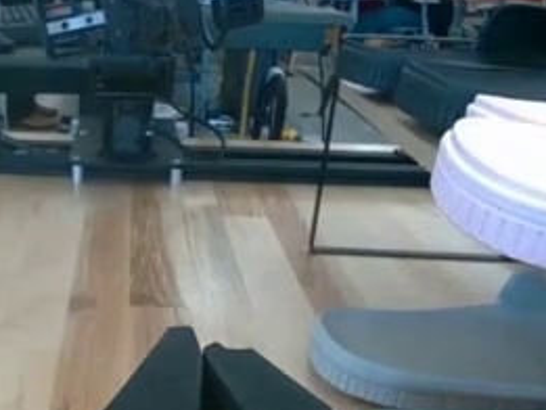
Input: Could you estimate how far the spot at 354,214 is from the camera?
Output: around 708 mm
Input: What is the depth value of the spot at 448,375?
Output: around 394 mm
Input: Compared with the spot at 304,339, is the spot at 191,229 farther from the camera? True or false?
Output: true
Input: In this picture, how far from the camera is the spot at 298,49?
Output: around 1202 mm
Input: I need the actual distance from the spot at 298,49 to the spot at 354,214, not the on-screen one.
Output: around 567 mm
